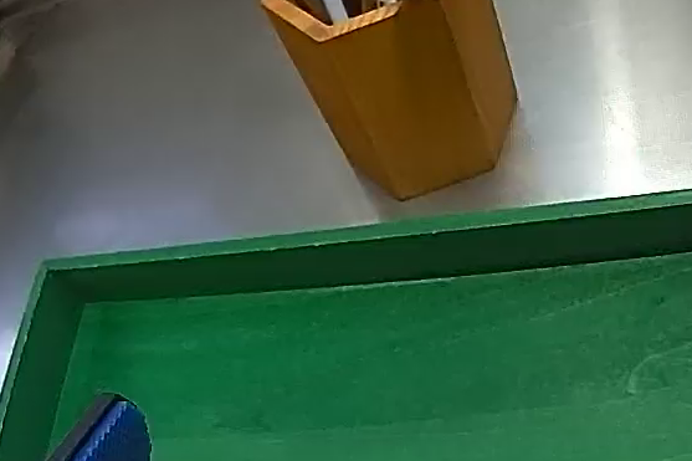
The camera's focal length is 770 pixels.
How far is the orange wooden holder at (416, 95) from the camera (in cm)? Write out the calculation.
Real size ≈ 8.2 cm
Edge pixels: (315, 100), (503, 40)
Size in the image = sqrt((503 - 315)^2 + (100 - 40)^2) = 197 px
Distance = focal length * real size / size in the image = 770 * 8.2 / 197 = 32.1 cm
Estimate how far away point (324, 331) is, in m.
0.300
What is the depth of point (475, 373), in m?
0.274
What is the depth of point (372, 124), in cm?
30.5
